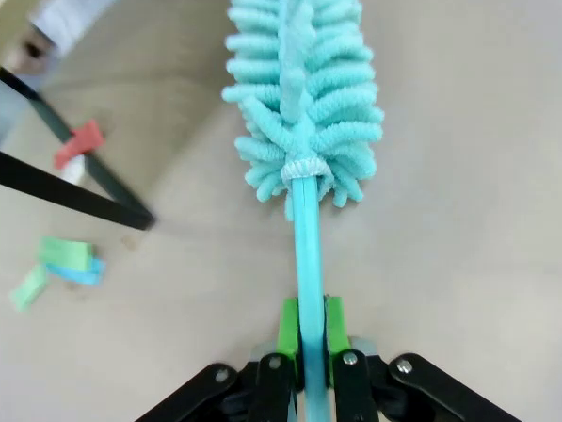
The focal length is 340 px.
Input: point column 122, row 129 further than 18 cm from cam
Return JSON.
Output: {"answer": true}
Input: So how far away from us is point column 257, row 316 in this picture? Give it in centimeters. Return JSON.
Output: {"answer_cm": 19.0}
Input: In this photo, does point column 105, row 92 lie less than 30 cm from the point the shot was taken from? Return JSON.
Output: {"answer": true}
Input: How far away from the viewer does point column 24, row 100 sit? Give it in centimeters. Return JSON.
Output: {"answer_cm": 25.3}
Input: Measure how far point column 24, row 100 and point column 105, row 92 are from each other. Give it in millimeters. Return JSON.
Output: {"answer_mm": 113}
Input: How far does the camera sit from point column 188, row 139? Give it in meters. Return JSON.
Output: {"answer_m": 0.217}
